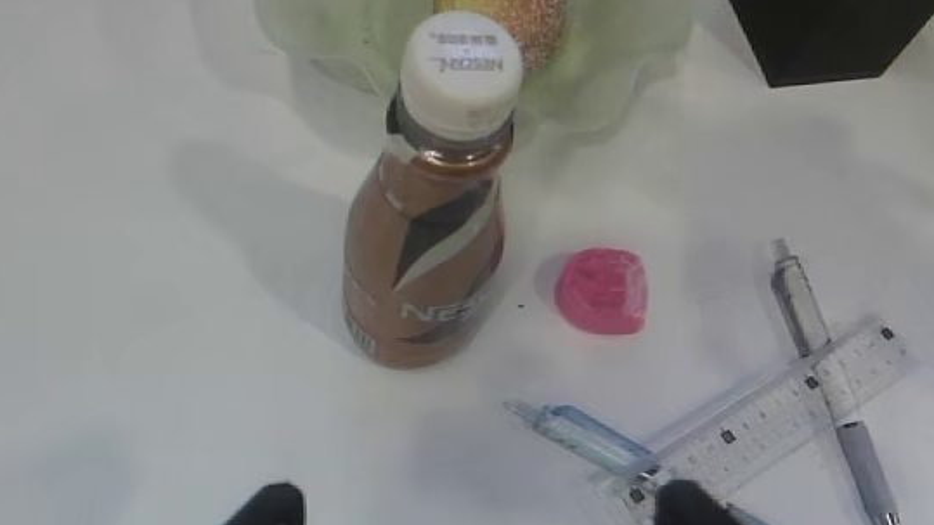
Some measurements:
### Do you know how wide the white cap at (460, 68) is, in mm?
Approximately 30 millimeters.

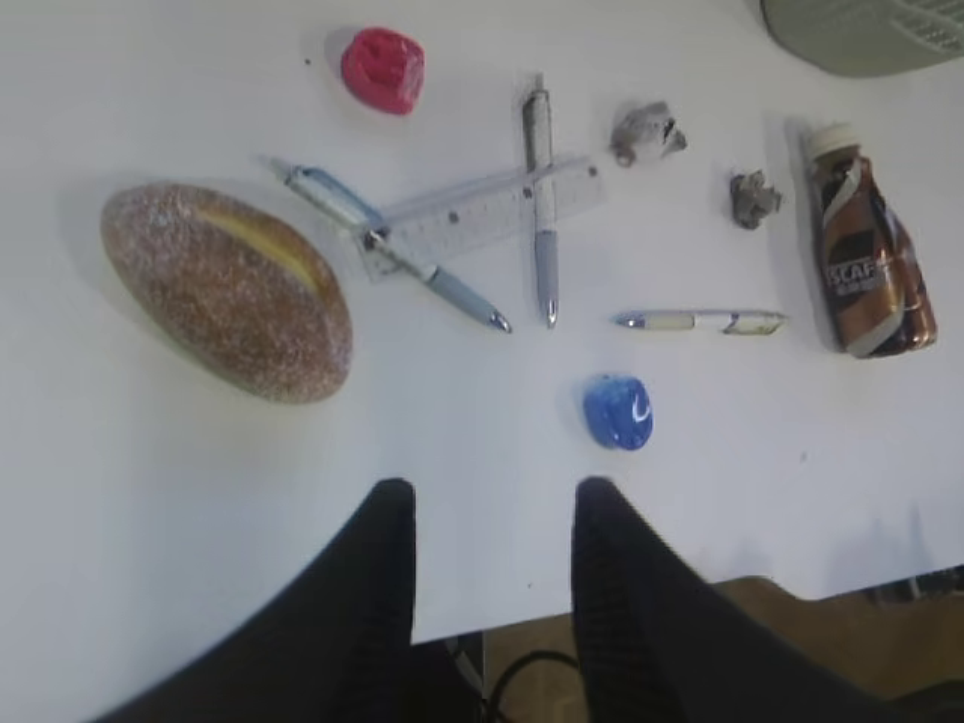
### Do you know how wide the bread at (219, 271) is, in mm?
Approximately 60 millimeters.

